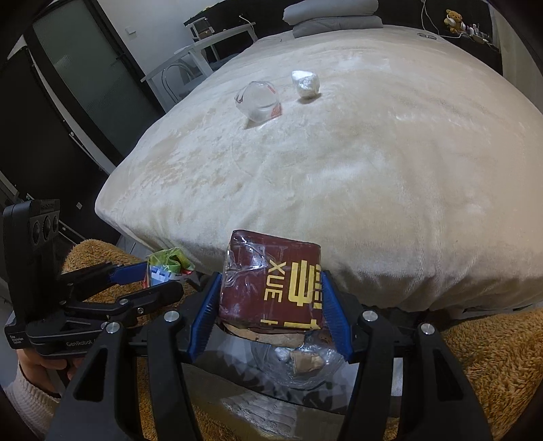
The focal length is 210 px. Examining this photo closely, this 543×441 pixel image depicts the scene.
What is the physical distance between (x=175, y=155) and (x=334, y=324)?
0.435 m

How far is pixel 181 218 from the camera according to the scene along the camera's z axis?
295 millimetres

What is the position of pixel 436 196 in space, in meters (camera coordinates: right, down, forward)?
(0.174, -0.027, 0.169)

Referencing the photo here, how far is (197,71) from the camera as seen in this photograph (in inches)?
57.31

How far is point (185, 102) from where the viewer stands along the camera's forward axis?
650 millimetres

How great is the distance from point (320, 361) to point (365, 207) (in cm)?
46.5

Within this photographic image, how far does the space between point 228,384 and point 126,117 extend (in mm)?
1718

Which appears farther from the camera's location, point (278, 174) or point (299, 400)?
point (299, 400)

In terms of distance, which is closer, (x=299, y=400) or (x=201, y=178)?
(x=201, y=178)

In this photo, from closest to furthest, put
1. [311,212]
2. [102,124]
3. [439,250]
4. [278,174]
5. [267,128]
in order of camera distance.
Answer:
[439,250], [311,212], [278,174], [267,128], [102,124]

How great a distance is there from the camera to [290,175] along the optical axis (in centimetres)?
25.6

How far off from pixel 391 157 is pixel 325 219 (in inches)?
4.59

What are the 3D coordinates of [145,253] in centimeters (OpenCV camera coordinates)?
(-71.4, 18.6, 101.9)

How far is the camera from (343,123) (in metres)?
0.257

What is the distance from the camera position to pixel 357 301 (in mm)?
85

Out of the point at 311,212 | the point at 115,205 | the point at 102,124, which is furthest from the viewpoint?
the point at 102,124

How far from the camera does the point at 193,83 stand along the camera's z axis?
4.335ft

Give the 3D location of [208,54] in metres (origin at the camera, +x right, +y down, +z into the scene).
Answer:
(-0.656, -1.753, 1.608)

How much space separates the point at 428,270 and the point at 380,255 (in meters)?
0.055

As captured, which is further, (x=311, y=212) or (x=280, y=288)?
(x=311, y=212)

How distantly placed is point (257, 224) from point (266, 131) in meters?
0.167

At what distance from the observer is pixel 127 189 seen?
1.365ft

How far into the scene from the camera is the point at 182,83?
145.0 cm
